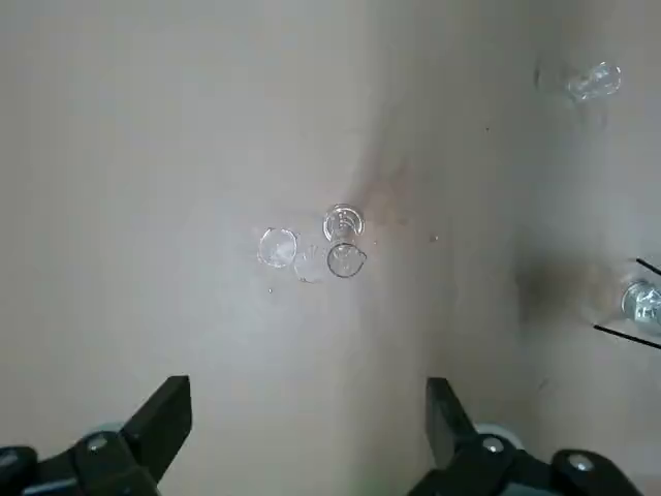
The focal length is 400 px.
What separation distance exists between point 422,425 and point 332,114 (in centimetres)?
49.3

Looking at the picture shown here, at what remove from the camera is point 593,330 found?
604mm

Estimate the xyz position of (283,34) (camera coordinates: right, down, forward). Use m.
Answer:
(-0.064, -0.288, 0.524)

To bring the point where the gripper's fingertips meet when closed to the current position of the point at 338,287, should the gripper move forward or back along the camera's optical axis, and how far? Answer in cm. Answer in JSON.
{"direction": "forward", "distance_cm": 43.6}

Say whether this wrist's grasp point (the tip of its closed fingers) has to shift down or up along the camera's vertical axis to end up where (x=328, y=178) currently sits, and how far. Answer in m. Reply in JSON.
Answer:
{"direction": "up", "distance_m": 0.156}

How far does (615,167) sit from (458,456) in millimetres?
609

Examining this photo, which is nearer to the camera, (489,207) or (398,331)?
(489,207)

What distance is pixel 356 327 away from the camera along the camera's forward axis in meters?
0.60

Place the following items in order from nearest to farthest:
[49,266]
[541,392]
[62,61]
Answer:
[62,61] → [49,266] → [541,392]

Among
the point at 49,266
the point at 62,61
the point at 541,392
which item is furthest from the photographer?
the point at 541,392

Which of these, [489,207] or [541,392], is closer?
[489,207]

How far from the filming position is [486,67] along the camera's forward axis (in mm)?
532

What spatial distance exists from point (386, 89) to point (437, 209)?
0.18 m

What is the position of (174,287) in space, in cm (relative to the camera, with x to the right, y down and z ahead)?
(-23.5, 5.0, 59.2)

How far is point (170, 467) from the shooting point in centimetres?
65.2

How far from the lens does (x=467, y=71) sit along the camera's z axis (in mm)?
533

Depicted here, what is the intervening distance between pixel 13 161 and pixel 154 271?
9.55 inches

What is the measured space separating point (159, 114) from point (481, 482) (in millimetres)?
584

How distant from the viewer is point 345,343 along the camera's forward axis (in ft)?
2.00

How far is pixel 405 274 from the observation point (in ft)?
1.93

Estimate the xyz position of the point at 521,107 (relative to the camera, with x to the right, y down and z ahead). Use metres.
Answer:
(0.257, -0.199, 0.542)

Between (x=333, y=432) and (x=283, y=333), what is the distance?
0.18 meters

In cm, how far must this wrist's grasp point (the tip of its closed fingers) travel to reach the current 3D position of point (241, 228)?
44.5

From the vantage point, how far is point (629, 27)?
1.714 feet

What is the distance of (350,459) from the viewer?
0.65m

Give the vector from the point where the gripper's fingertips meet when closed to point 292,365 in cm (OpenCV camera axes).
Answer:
(-5.3, 12.1, 46.0)
